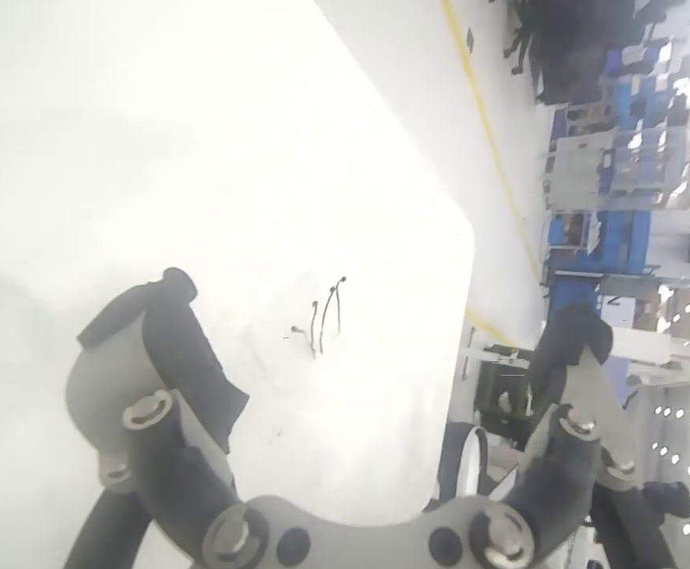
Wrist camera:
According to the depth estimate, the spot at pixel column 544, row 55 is 3.15 m from the camera.
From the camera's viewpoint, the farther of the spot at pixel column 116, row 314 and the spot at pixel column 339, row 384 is the spot at pixel column 339, row 384.
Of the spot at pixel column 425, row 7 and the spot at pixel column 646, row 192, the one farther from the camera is the spot at pixel column 646, row 192.
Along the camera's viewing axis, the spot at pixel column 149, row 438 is 0.08 m out.
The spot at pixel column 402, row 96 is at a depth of 1.72 m.
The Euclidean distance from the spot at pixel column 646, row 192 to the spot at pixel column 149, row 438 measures 5.76 m.
